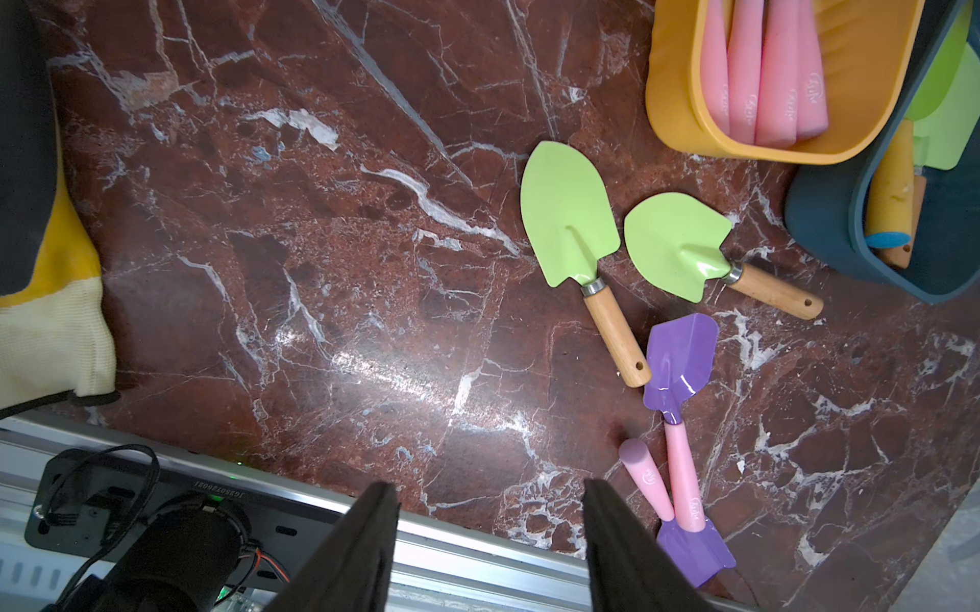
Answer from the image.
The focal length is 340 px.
In which direction, right or left, would the yellow-orange rounded plastic tub at <865, 30> travel across the frame if it were brought toward the middle? left
To drop the purple shovel at <682, 342> out of the shot soonest, which way should the camera pan, left or right? left
